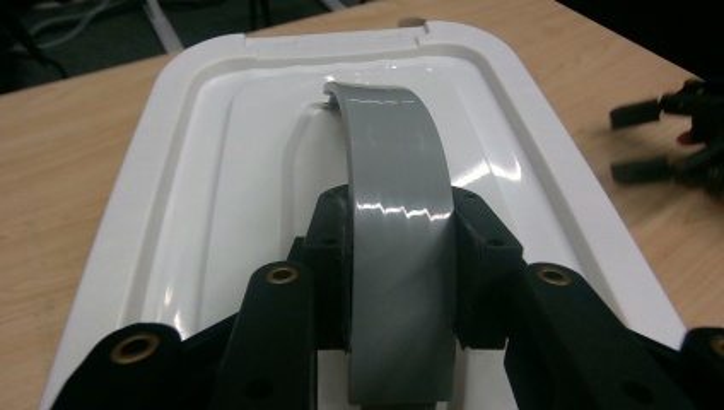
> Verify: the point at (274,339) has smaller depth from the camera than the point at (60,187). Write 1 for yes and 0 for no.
1
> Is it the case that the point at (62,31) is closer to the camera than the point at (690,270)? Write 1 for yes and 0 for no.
0
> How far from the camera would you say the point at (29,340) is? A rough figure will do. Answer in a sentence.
In camera coordinates, the point at (29,340) has a depth of 0.24 m.
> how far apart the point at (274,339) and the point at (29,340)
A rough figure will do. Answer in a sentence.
In the real scene, the point at (274,339) and the point at (29,340) are separated by 0.28 m, point to point.
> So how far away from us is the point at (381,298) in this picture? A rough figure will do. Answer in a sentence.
The z-distance from the camera to the point at (381,298) is 0.08 m.
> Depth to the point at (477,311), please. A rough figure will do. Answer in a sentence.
The camera is separated from the point at (477,311) by 0.08 m.
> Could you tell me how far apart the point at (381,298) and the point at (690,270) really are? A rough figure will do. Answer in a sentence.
The direct distance between the point at (381,298) and the point at (690,270) works out to 0.34 m.
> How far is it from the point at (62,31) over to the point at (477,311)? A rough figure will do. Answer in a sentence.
In the real scene, the point at (62,31) and the point at (477,311) are separated by 2.18 m, point to point.
